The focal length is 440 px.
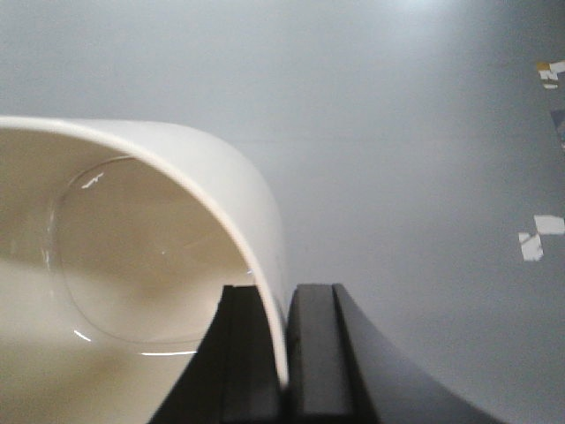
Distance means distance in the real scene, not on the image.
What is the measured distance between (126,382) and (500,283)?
1137mm

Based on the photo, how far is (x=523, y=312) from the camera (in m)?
1.078

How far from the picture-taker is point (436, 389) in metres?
0.075

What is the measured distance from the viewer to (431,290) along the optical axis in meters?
1.151

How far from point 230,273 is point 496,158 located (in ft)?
4.181

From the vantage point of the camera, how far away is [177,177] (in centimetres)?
8.9

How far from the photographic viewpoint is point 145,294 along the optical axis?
182mm

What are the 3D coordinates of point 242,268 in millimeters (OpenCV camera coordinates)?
(-15, 28, 170)

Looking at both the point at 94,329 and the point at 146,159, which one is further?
the point at 94,329

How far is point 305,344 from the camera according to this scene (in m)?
0.087

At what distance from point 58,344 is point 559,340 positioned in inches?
50.42

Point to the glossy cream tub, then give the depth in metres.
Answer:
(133, 257), 0.180 metres

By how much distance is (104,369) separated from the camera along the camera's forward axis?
185mm

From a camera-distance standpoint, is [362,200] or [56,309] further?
[362,200]

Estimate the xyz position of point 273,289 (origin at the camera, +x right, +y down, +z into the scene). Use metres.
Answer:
(-0.002, 0.020, 0.096)

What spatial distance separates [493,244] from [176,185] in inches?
45.97

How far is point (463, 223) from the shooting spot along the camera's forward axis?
3.943 ft

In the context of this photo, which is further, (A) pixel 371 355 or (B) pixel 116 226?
(B) pixel 116 226
